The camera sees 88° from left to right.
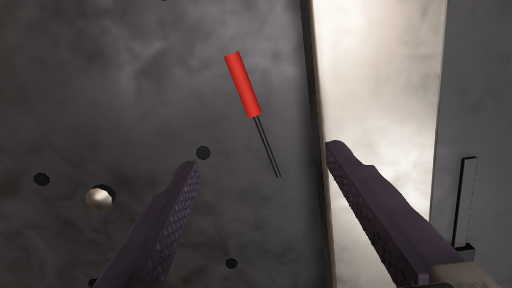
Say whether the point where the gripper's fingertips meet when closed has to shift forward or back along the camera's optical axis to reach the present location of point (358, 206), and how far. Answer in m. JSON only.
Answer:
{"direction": "back", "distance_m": 0.057}

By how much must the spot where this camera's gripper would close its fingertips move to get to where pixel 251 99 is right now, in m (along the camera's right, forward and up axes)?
(-0.010, 0.202, 0.074)

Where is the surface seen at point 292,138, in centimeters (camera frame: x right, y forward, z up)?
(5.7, 41.3, 0.9)

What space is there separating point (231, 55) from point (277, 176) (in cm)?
19.5

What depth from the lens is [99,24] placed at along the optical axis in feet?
1.151

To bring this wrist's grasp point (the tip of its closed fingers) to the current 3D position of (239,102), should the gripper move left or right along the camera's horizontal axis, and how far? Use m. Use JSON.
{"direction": "left", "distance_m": 0.028}

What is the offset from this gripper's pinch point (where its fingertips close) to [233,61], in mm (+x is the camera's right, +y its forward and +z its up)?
(-33, 183, 122)

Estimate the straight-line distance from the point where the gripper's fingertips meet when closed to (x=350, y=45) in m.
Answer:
0.220

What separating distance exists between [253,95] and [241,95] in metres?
0.017

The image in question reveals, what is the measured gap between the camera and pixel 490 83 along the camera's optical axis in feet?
1.282

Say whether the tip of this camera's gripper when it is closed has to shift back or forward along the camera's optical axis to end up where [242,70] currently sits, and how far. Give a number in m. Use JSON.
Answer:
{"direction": "forward", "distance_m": 0.190}

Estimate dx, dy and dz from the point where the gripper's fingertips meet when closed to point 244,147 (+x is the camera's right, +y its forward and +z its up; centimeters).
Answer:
(-2.2, 24.9, 0.7)

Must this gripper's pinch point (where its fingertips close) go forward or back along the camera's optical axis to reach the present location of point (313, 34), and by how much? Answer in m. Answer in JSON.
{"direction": "forward", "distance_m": 0.140}

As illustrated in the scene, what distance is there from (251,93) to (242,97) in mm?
14

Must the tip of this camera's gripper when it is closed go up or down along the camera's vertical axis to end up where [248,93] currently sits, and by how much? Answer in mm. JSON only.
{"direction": "up", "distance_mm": 82}

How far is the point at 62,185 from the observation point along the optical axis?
1.418 ft

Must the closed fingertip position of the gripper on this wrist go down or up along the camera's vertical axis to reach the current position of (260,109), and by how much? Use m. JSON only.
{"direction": "up", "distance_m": 0.062}

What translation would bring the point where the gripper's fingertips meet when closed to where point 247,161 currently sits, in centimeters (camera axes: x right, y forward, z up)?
(-1.7, 25.8, -1.6)

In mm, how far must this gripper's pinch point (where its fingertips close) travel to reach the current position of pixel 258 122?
225

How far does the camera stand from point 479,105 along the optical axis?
0.402 metres
